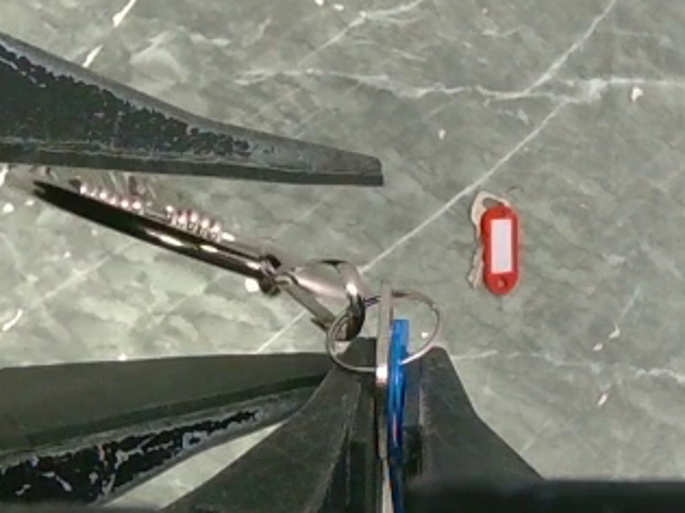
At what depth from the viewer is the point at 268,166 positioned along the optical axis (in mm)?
144

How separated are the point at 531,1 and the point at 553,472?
0.273 m

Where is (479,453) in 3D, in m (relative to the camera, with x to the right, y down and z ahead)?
(0.015, 0.021, 0.092)

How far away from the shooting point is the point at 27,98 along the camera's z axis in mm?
118

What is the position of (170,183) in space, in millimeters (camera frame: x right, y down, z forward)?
(-78, -34, 406)

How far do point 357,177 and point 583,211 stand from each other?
14.32 inches

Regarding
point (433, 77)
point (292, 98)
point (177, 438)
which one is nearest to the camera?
point (177, 438)

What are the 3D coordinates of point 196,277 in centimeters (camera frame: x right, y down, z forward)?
(-6.7, 1.0, 41.0)

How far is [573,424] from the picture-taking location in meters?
0.494

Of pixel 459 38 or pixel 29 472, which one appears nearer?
pixel 29 472

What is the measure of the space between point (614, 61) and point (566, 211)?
9.9cm

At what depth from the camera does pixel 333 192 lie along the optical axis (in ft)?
1.431

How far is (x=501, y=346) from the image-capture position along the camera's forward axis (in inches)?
18.68

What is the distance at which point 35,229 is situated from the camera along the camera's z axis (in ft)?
1.260

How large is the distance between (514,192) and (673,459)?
20.6 centimetres

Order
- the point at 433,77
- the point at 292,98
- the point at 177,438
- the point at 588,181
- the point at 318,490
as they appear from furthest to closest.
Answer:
the point at 588,181, the point at 433,77, the point at 292,98, the point at 177,438, the point at 318,490

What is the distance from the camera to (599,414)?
0.501 metres

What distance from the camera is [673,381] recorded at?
524 millimetres

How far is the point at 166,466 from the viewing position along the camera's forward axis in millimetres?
138

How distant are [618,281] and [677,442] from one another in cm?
11.5

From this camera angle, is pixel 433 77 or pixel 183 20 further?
pixel 433 77

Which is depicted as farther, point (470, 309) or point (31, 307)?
point (470, 309)
